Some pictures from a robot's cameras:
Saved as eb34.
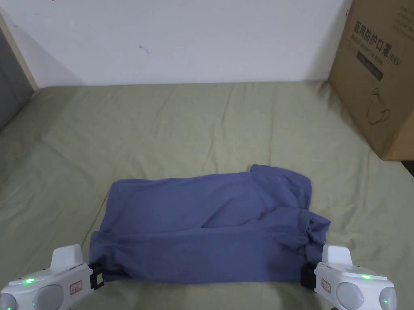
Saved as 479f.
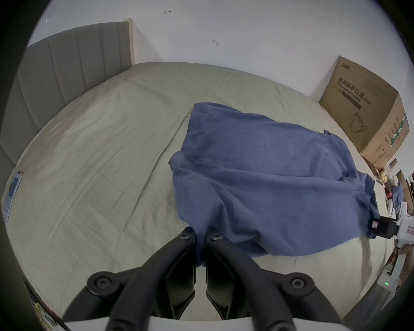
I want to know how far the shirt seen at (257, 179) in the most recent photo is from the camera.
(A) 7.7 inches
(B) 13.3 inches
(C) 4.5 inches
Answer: A
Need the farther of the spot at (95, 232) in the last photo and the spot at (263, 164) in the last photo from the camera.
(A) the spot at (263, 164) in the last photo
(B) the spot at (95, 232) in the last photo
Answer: A
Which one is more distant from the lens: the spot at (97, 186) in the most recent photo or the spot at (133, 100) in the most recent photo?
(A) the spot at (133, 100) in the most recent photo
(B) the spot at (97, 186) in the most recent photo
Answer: A
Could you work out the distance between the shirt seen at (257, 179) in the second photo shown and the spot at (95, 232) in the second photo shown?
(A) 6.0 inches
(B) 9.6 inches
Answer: B
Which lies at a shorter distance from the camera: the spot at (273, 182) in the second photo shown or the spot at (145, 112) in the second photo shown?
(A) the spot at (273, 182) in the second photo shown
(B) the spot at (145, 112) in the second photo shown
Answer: A
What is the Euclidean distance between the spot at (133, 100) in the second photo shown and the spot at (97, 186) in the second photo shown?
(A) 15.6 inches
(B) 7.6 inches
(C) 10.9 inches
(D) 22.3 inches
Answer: C
